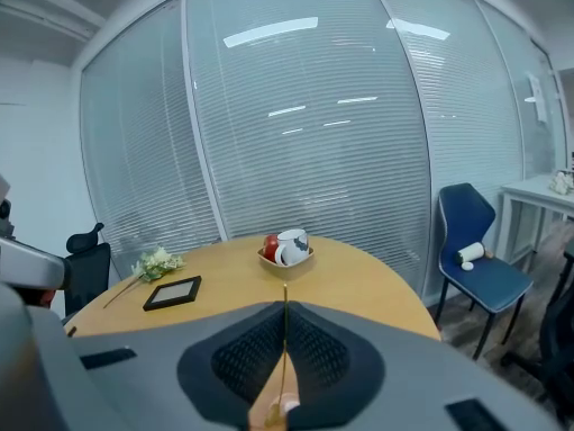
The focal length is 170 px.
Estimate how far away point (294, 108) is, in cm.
66.7
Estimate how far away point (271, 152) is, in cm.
72.5
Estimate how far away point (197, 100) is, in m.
0.676
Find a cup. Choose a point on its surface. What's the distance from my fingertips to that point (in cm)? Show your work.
Where the fingertips would meet: pixel (275, 299), depth ≈ 10.7 cm
Cup: pixel (293, 249), depth ≈ 39.9 cm
Forward = object depth - fingertip depth = 39.9 - 10.7 = 29.2 cm
Right of the fingertips ≈ 2.6 cm
Down from the fingertips ≈ 1.8 cm
Distance = sqrt(forward^2 + right^2 + down^2) = sqrt(29.2^2 + 2.6^2 + 1.8^2) = 29.4 cm
